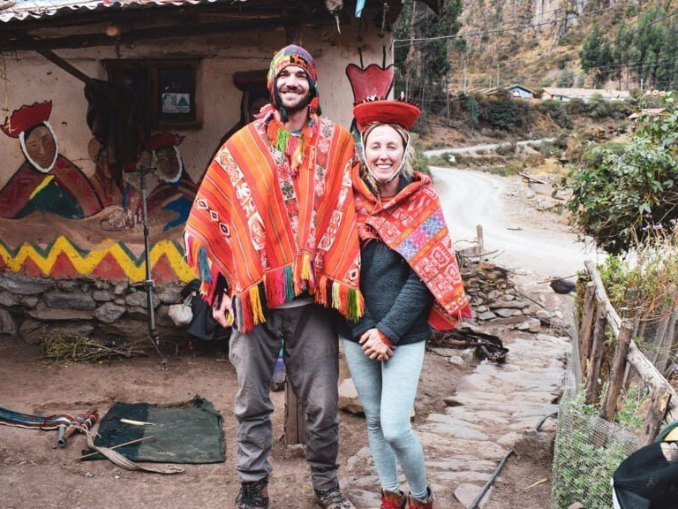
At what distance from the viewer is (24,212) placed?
6163mm

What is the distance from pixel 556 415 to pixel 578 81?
69850 mm

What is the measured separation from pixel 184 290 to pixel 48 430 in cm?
205

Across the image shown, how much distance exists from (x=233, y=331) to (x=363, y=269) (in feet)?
2.20

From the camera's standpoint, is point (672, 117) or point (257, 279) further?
point (672, 117)

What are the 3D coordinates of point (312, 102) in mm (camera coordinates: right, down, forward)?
(-116, -671, 2939)

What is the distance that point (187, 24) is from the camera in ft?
16.9

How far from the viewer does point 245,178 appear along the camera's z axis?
2.87 metres

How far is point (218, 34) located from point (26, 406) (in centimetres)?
347

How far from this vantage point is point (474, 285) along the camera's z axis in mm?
9834

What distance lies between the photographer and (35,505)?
135 inches

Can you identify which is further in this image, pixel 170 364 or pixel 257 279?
pixel 170 364

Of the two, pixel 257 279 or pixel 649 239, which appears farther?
pixel 649 239

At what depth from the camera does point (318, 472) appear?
3124 mm

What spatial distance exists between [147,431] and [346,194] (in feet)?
8.33

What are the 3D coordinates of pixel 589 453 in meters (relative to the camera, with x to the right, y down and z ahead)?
(1.12, 0.89, 3.02)

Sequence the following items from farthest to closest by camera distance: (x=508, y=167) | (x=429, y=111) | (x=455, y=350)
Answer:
(x=429, y=111) > (x=508, y=167) > (x=455, y=350)

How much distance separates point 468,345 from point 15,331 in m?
4.70

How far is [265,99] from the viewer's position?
5.89 m

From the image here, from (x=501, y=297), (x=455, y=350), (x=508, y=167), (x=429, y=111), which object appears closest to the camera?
(x=455, y=350)

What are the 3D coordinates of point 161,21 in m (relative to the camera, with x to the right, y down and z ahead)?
(-1.50, -1.96, 5.53)

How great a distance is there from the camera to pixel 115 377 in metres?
5.70

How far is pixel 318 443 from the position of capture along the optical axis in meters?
3.03
